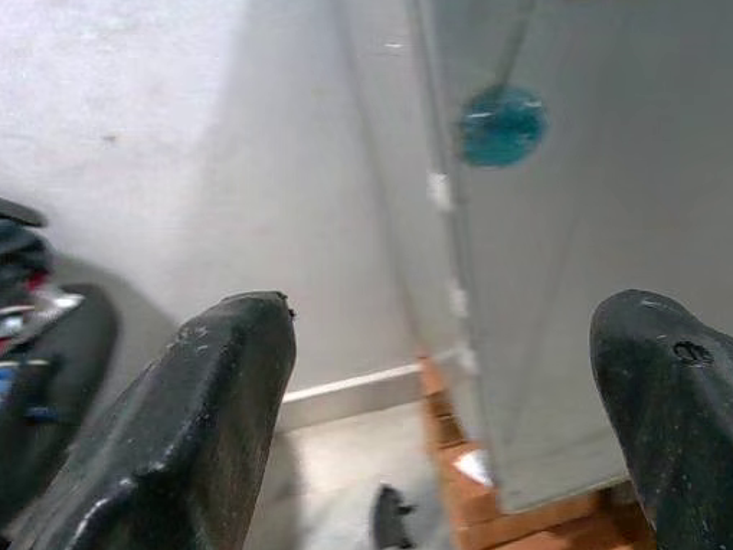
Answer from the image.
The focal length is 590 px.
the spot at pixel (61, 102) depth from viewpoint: 896 mm
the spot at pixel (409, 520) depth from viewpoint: 982 mm
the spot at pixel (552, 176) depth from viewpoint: 494 mm
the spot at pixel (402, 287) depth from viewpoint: 1085 mm
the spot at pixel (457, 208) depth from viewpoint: 502 mm
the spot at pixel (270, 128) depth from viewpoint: 943 mm
